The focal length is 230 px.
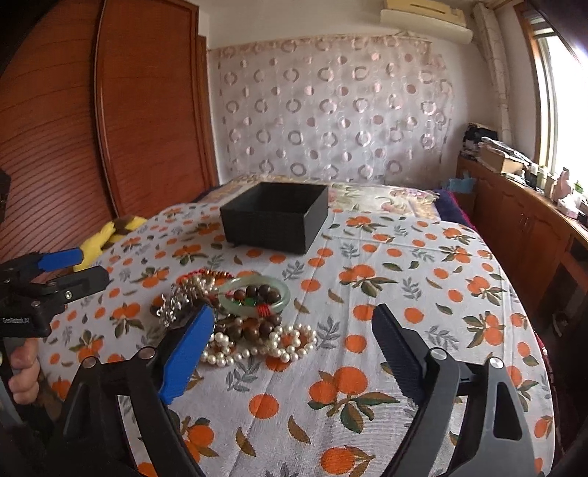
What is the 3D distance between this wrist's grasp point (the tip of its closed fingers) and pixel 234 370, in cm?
8.7

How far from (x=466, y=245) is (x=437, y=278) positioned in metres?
0.12

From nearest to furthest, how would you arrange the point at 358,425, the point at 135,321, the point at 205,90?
the point at 358,425 < the point at 135,321 < the point at 205,90

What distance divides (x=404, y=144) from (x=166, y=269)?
214.4 cm

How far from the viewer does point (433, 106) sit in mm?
1453

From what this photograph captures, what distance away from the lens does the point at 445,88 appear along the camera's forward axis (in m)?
1.32

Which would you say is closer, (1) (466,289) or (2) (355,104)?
(1) (466,289)

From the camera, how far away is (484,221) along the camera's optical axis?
49.71 inches

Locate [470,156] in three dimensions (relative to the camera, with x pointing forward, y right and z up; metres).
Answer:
(1.459, 1.614, 0.830)

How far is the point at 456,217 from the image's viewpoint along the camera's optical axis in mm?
940

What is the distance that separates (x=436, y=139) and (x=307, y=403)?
89.37 inches

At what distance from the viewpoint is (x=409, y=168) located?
6.074 ft

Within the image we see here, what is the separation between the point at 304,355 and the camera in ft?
0.56

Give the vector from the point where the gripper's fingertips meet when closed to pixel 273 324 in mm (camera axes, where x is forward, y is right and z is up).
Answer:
(62, -19, -32)

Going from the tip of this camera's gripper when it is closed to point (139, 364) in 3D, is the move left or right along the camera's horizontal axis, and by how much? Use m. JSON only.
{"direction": "left", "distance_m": 0.054}

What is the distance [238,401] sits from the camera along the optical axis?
13.6 cm

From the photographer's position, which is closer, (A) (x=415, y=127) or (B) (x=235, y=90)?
(A) (x=415, y=127)

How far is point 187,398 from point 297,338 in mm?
106

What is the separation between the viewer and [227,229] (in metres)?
0.32

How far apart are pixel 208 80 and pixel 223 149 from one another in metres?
0.84

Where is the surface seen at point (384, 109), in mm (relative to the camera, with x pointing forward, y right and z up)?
(1640, 823, 1244)

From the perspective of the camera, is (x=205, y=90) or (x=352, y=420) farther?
(x=205, y=90)

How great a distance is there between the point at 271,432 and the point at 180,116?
1.41 m

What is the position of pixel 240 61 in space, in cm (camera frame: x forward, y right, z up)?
(164.7, -53.1, 186.1)

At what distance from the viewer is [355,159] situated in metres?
1.98

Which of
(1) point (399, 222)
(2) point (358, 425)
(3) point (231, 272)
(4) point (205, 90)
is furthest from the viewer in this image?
(4) point (205, 90)

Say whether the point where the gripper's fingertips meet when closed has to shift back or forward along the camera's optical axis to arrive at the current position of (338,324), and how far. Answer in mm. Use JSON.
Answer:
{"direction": "forward", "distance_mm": 68}
